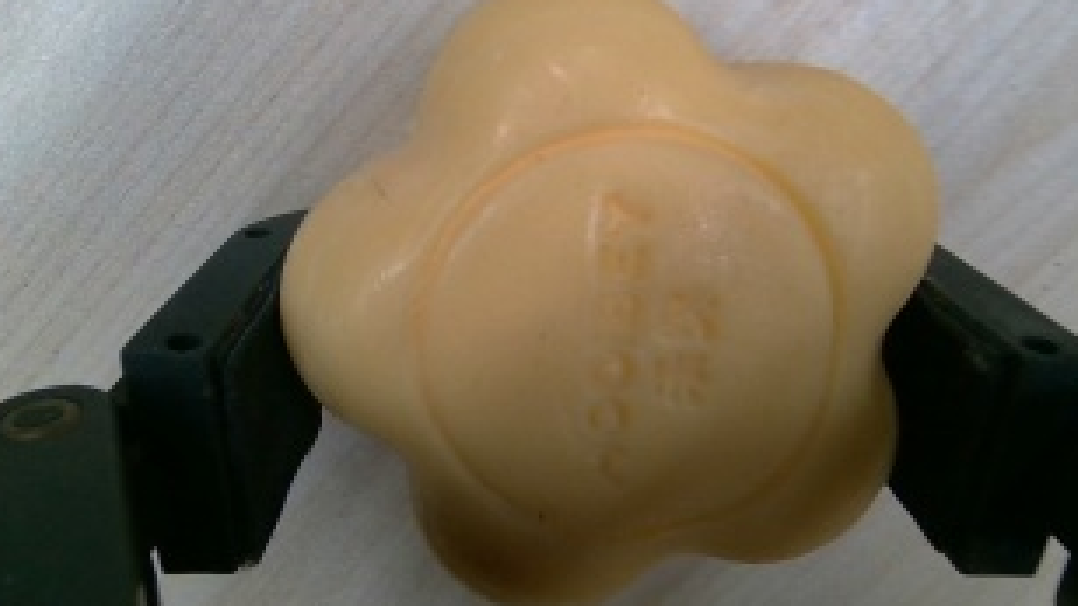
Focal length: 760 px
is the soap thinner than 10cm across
Yes.
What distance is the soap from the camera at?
6.8cm.
